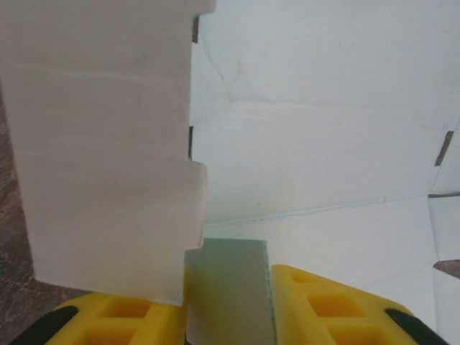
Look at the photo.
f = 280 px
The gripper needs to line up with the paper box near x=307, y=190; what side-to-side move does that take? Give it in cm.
Right: 4.8 cm.
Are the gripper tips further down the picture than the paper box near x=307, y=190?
Yes.
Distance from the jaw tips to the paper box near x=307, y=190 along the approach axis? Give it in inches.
3.4 in.
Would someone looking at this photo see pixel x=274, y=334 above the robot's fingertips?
No.
